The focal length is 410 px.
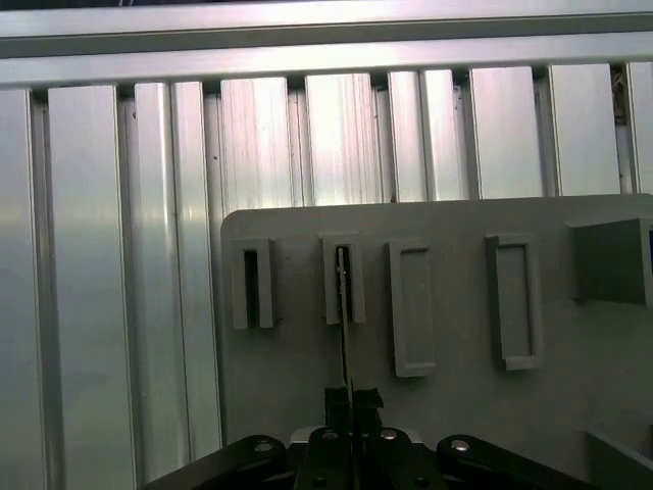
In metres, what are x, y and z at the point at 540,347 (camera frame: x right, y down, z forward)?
(0.092, 0.041, 0.172)

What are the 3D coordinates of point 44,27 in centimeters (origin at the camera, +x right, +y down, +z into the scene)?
(-13.0, -10.4, 18.6)

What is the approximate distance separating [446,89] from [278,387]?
16.0 centimetres

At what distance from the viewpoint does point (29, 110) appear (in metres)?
0.186

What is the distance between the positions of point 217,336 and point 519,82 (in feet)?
0.618

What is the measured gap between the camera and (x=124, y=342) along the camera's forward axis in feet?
0.601

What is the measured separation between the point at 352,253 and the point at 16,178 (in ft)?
0.523

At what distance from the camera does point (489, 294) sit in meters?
0.181

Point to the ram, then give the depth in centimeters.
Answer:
(345, 317), 16.2 centimeters

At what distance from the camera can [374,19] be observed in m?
0.192

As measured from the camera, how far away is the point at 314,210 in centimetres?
18.1

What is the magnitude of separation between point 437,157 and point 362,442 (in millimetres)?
132

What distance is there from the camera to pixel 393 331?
17.2 cm

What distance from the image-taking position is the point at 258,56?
191 mm

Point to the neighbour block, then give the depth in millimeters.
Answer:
[253, 286], 163 millimeters

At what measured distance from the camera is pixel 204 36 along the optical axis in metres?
0.190
